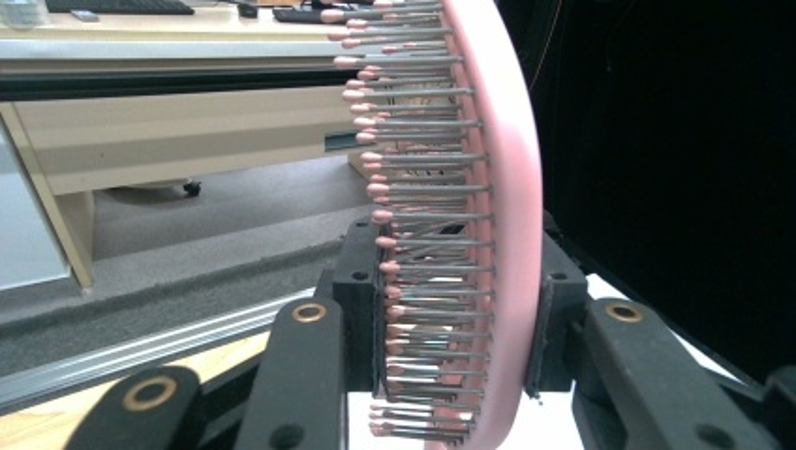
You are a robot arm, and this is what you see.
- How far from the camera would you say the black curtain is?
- approximately 1140 mm
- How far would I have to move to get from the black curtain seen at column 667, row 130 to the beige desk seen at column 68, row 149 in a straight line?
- approximately 1633 mm
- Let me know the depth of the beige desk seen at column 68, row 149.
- approximately 1067 mm
